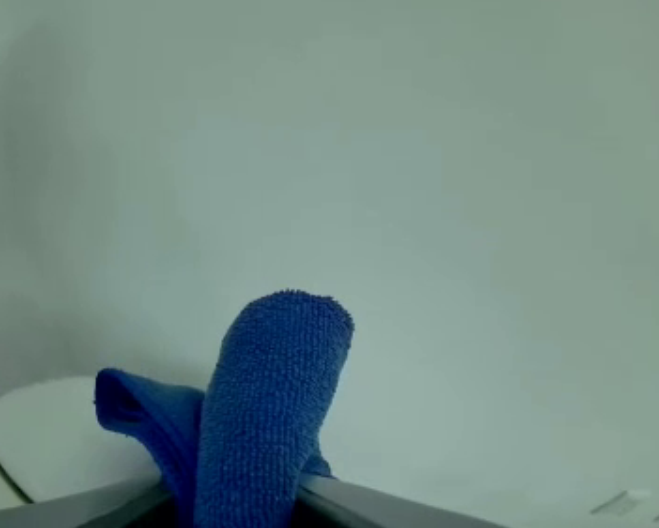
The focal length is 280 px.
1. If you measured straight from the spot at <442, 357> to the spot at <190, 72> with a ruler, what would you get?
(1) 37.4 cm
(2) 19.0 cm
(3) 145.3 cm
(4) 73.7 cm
1
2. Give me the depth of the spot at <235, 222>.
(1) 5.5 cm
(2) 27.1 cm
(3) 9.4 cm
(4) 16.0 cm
2
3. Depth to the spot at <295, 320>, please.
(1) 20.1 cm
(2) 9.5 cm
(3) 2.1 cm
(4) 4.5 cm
2
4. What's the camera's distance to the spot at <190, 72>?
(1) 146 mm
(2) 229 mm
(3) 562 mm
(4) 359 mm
2
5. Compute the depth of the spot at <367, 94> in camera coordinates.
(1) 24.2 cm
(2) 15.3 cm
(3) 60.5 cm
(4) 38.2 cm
1
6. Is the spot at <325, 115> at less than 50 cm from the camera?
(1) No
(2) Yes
2
